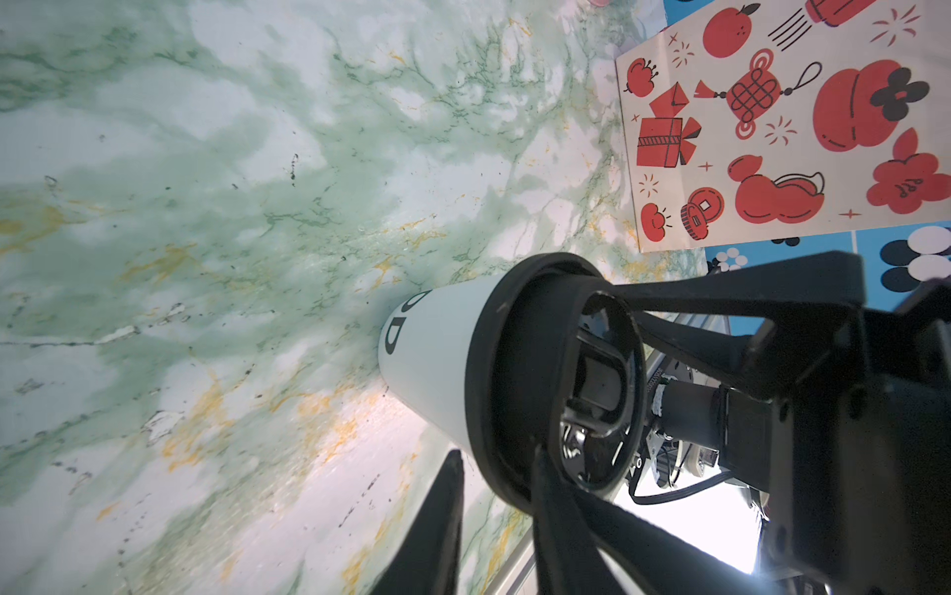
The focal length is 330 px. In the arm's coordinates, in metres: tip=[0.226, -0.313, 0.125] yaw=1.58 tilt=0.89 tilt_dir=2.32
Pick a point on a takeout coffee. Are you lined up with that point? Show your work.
Takeout coffee: pixel (437, 371)
Spot straight below the gripper: (482, 461)
Offset right in the picture ≈ 0.005 m (as if seen from straight overhead; perspective puts the point's pixel left of the landing spot)
Offset up in the picture ≈ 0.020 m
Picture right, in the arm's axes = (cos(yaw), sin(yaw)) = (cos(1.58), sin(1.58)) = (-0.009, 1.000)
Picture up, in the arm's axes = (-sin(yaw), cos(yaw)) = (-1.000, -0.009)
Move = offset right × picture right + offset up × picture up = 0.005 × (-0.009, 1.000) + 0.020 × (-1.000, -0.009) = (-0.020, 0.005) m
Target = tip + move = (0.226, -0.313) + (-0.020, 0.005) = (0.206, -0.308) m
Distance to move = √((-0.020)² + 0.005²) = 0.021 m
Lined up (within 0.02 m)? 0.021 ≥ 0.02, so no
